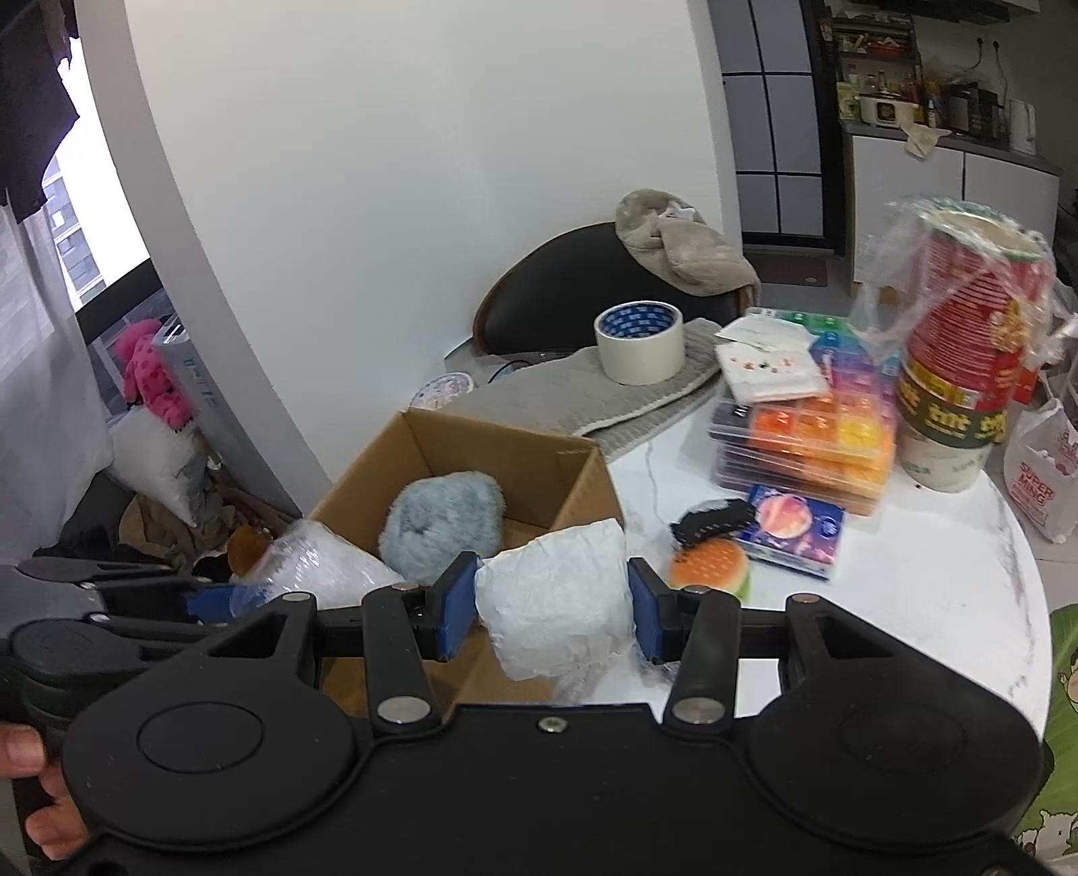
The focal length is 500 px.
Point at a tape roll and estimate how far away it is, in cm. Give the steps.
Pixel: (641, 340)
Endpoints: (598, 350), (684, 336)
Size in pixels = √((684 - 598)² + (350 - 336)²) = 87 px
Actual size ≈ 8.3 cm
Depth = focal length · actual size / size in pixels = 500 · 8.3 / 87 = 47.7 cm
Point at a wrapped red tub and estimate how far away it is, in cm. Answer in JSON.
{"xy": [963, 357], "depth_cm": 23.3}
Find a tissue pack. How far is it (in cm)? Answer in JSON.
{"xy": [792, 527], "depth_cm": 29.9}
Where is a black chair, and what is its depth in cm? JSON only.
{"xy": [566, 290], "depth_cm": 88.3}
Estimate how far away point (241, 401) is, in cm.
71.3
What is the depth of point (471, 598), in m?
0.12
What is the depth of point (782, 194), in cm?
213.0
